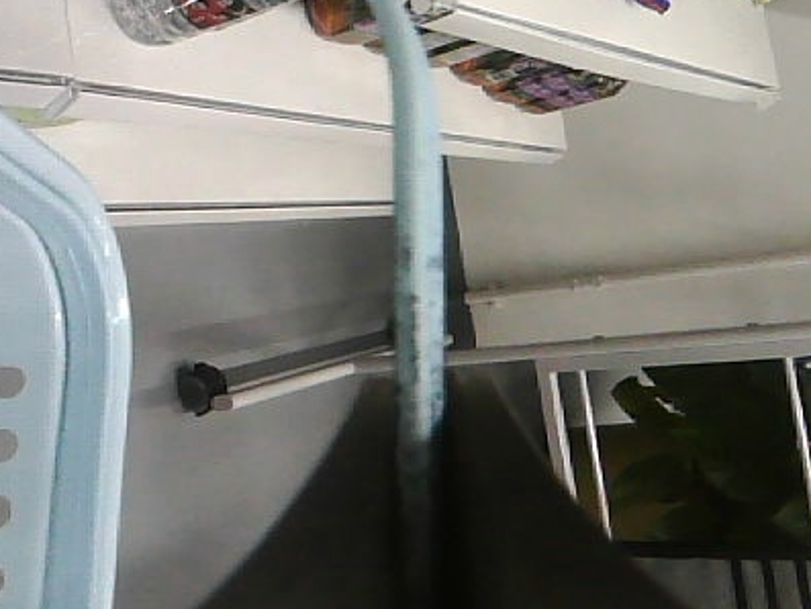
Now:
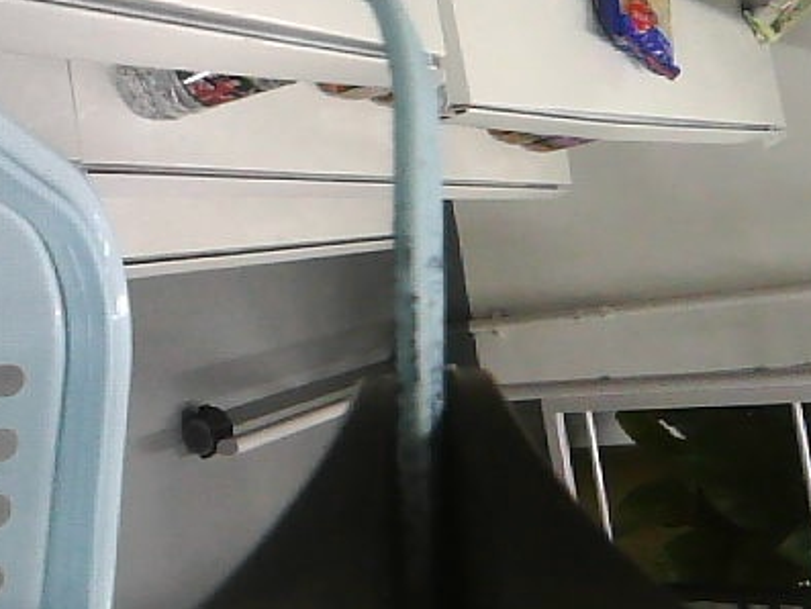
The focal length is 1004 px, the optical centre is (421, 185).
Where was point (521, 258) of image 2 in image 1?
[518, 229]
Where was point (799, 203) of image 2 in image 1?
[794, 169]
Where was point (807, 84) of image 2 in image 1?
[802, 50]
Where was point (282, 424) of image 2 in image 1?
[278, 384]
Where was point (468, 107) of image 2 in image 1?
[456, 7]
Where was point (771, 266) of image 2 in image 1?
[765, 233]
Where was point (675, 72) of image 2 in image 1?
[664, 6]
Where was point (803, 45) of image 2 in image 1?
[797, 11]
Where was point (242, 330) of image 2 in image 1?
[238, 292]
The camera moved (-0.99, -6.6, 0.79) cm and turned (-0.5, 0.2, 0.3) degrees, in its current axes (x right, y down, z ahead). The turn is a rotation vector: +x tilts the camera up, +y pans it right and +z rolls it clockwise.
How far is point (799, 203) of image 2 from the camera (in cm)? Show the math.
In image 1: (794, 169)
Lens distortion: small
Corrected for the turn = (794, 169) rotated by (0.5, -0.2, -0.3) degrees = (790, 158)
Disparity in y = 158 - 203 = -45 px
Pixels from centre = 158 - 185 = -27 px
Depth = (focal length · move down - pixels from centre · move ahead) / disparity = (1004 · (-6.6) - (-27) · 0.79) / (-45) = (-6626.4 - (-21.33)) / (-45) = -6605.07 / (-45) = 146.8 cm
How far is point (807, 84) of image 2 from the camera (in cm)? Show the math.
In image 1: (802, 50)
Lens distortion: small
Corrected for the turn = (802, 50) rotated by (0.5, -0.2, -0.3) degrees = (798, 39)
Disparity in y = 39 - 84 = -45 px
Pixels from centre = 39 - 185 = -146 px
Depth = (focal length · move down - pixels from centre · move ahead) / disparity = (1004 · (-6.6) - (-146) · 0.79) / (-45) = (-6626.4 - (-115.34)) / (-45) = -6511.06 / (-45) = 144.7 cm
